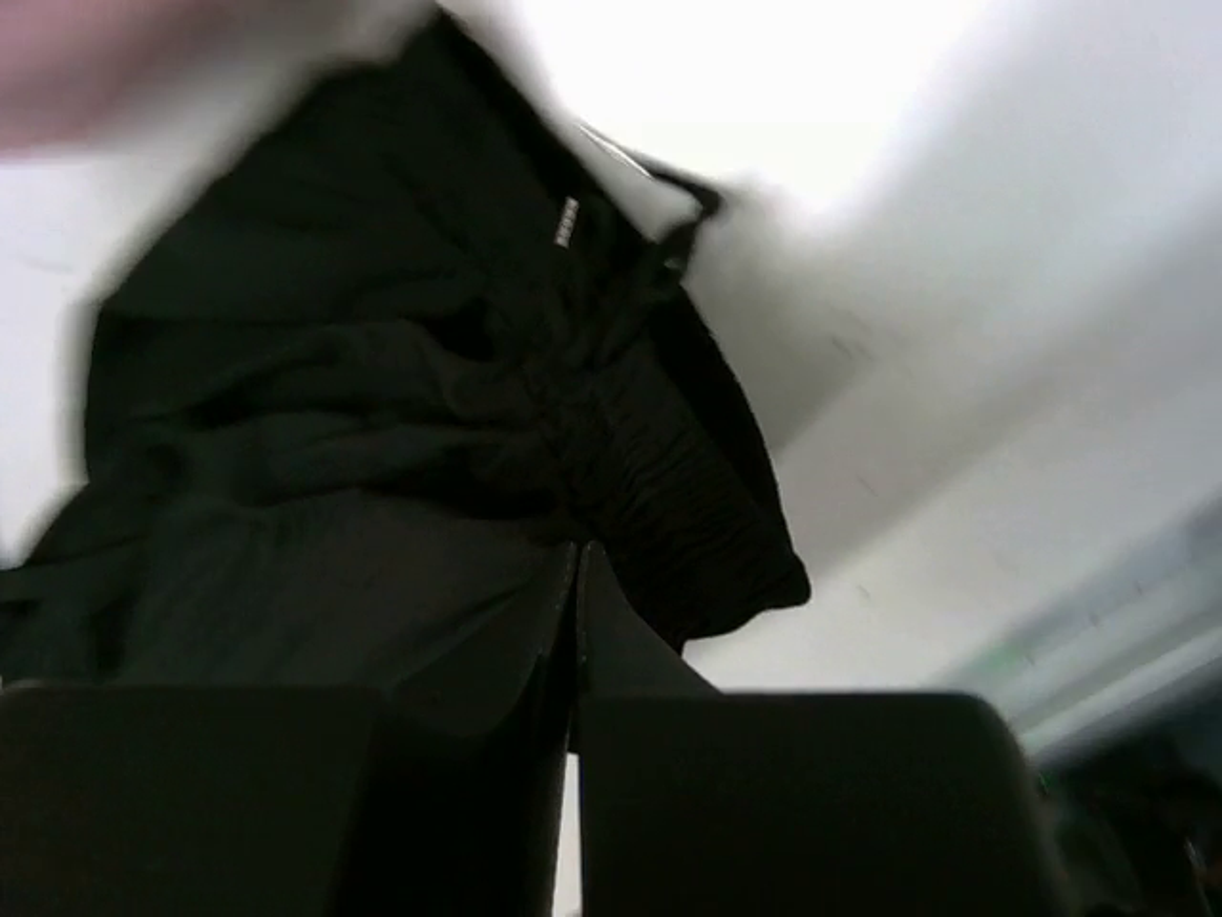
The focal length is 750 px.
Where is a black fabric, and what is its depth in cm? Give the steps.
Location: (401, 367)
Edge pixels: (347, 71), (407, 654)
Apparent size = sqrt((407 - 347)^2 + (654 - 71)^2) = 586 px
Real size: about 23.7 cm
Depth = focal length * real size / apparent size = 750 * 23.7 / 586 = 30.3 cm
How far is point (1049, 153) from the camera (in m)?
0.23
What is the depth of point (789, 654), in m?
0.34
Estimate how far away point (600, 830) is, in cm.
3.0
